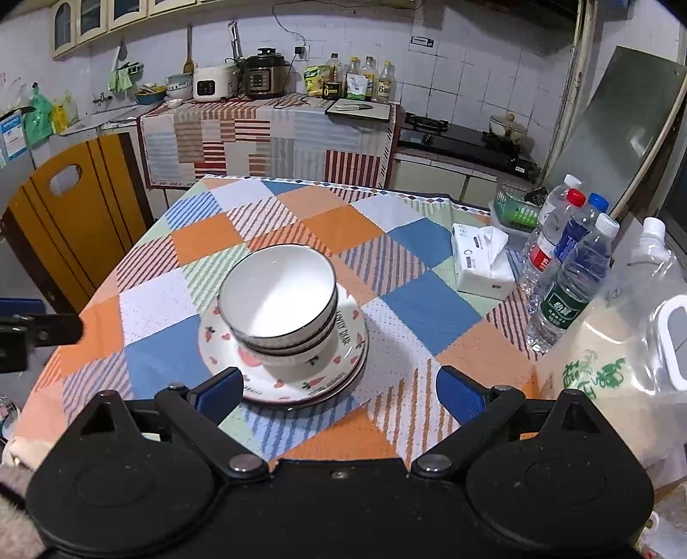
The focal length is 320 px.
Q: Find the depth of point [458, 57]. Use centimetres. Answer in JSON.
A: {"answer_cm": 123.2}
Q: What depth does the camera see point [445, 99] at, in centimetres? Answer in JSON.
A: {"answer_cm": 142.1}
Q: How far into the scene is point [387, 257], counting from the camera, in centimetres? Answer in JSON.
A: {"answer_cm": 54.8}
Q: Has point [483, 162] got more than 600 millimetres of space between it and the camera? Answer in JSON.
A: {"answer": true}
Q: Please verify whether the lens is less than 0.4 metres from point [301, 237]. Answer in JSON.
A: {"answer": false}
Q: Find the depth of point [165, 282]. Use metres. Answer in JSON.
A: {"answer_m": 0.474}
